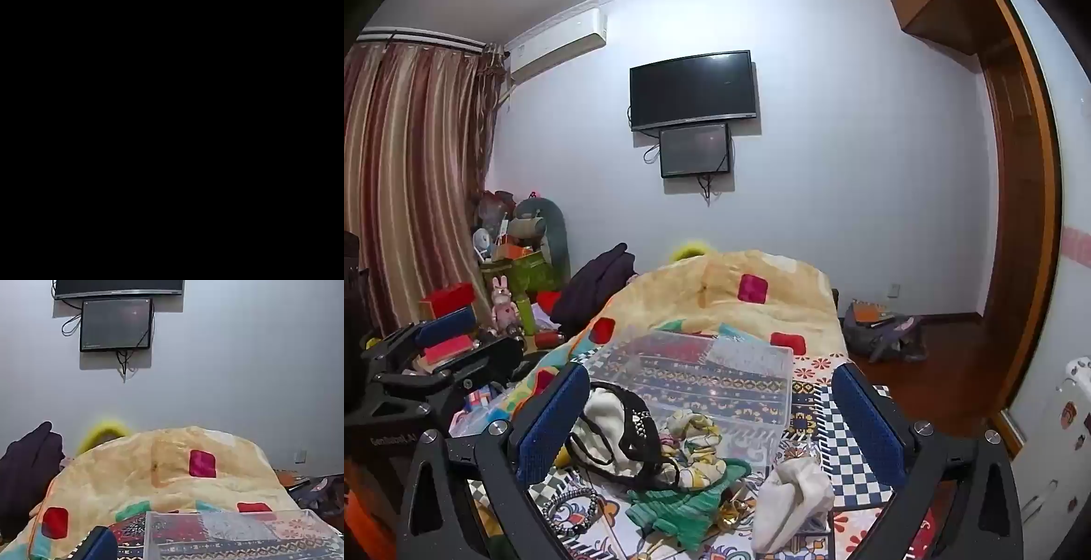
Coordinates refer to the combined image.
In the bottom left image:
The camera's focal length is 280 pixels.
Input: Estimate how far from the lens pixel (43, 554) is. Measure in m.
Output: 0.57 meters
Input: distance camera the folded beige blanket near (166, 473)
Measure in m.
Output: 0.82 meters
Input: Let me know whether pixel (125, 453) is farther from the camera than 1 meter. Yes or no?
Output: No
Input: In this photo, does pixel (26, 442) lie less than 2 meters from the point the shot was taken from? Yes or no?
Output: Yes
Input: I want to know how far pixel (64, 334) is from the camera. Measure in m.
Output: 1.52 meters
